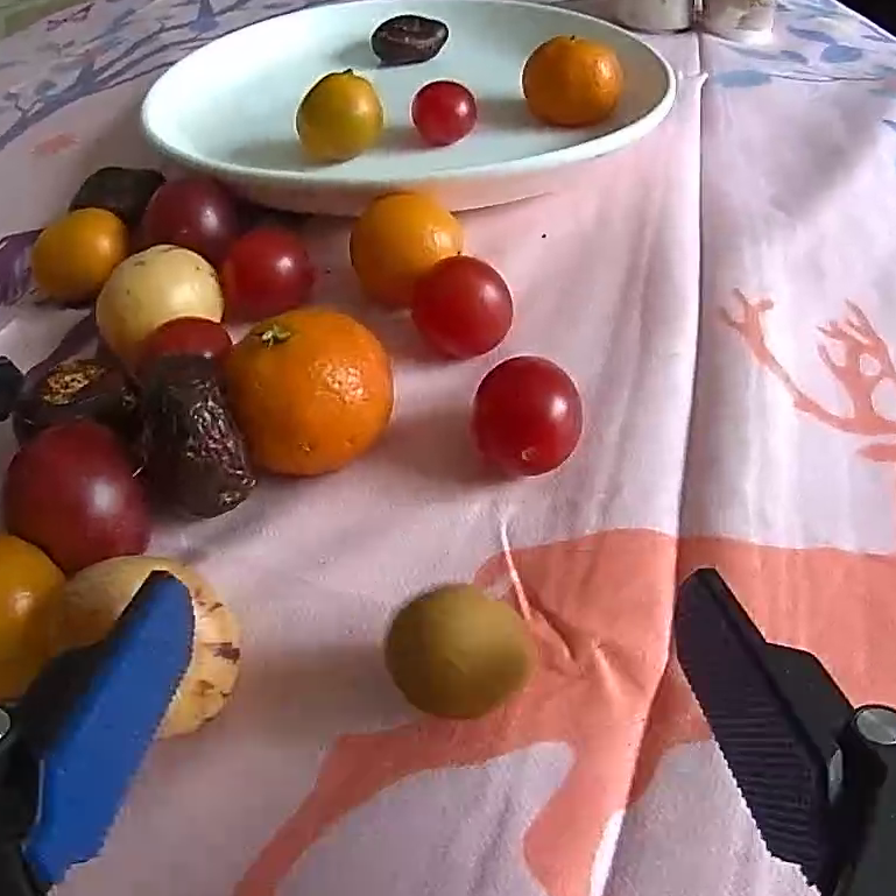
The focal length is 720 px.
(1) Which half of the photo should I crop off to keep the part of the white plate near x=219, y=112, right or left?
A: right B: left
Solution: A
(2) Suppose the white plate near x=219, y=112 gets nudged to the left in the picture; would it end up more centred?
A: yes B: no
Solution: B
